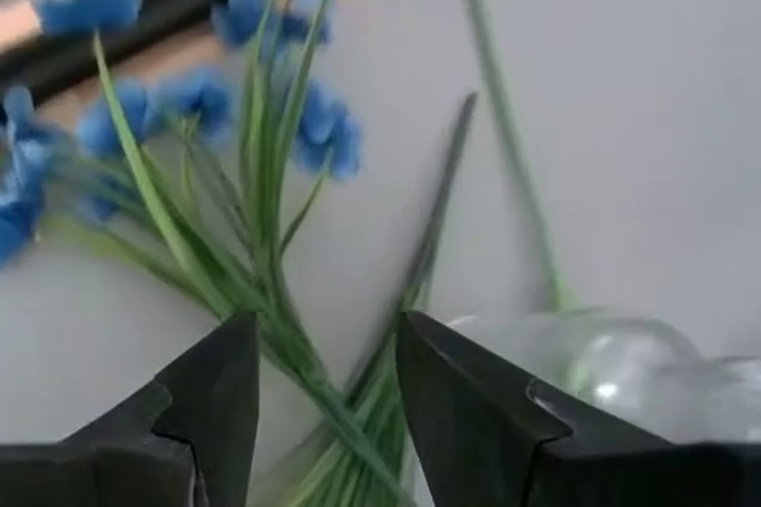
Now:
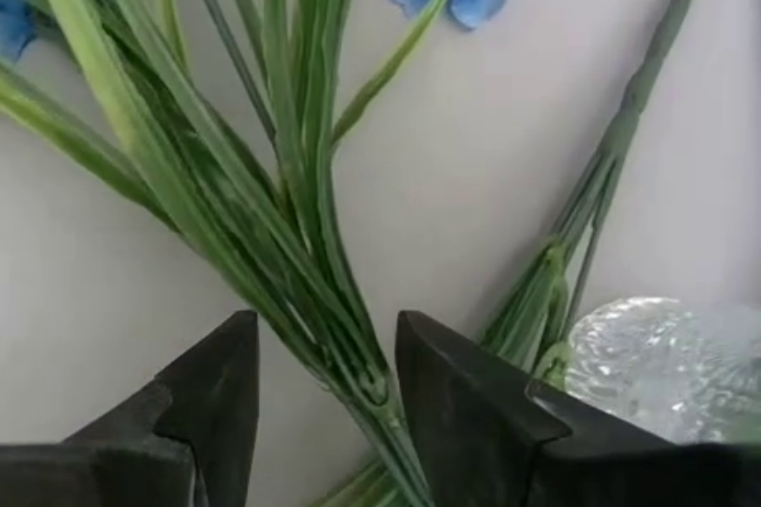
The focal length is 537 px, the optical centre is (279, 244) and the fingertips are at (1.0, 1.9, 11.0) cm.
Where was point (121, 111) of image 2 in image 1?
[179, 248]
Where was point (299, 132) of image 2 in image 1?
[264, 250]
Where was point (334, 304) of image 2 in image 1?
[290, 340]
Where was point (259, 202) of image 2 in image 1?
[248, 288]
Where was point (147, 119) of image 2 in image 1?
[186, 254]
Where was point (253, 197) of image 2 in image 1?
[245, 286]
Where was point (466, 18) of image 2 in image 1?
[341, 176]
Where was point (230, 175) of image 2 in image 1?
[233, 277]
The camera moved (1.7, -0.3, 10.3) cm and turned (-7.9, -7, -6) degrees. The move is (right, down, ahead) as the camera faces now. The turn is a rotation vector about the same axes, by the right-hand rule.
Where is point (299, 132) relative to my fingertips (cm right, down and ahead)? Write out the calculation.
Same point in image 1: (264, 250)
Lens distortion: small
Without the rotation = (264, 250) rotated by (7.9, 7, 6) degrees = (333, 177)
Parallax in y = 177 - 132 = 45 px
Pixels from centre = 177 - 244 = -67 px
Depth = (focal length * move down - pixels from centre * move ahead) / parallax = (537 * (-0.3) - (-67) * 10.3) / 45 = (-161.1 - (-690.1)) / 45 = 529 / 45 = 11.8 cm
Right of the camera = (x - centre x) * depth / focal length = (299 - 279) * 11.8 / 537 = 0.4 cm
Down from the camera = (y - centre y) * depth / focal length = (132 - 244) * 11.8 / 537 = -2.5 cm
Offset = (right, down, depth) - fingertips = (0.4, -2.5, 11.8) - (1.0, 1.9, 11.0) = (-0.6, -4.4, 0.8) cm
Between the fingers? no
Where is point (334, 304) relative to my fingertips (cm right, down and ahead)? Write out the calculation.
Same point in image 1: (290, 340)
Lens distortion: small
Without the rotation = (290, 340) rotated by (7.9, 7, 6) degrees = (349, 270)
Parallax in y = 270 - 304 = -34 px
Pixels from centre = 270 - 244 = 26 px
Depth = (focal length * move down - pixels from centre * move ahead) / parallax = (537 * (-0.3) - 26 * 10.3) / (-34) = (-161.1 - 267.8) / (-34) = -428.9 / (-34) = 12.6 cm
Right of the camera = (x - centre x) * depth / focal length = (334 - 279) * 12.6 / 537 = 1.3 cm
Down from the camera = (y - centre y) * depth / focal length = (304 - 244) * 12.6 / 537 = 1.4 cm
Offset = (right, down, depth) - fingertips = (1.3, 1.4, 12.6) - (1.0, 1.9, 11.0) = (0.3, -0.5, 1.6) cm
Between the fingers? no
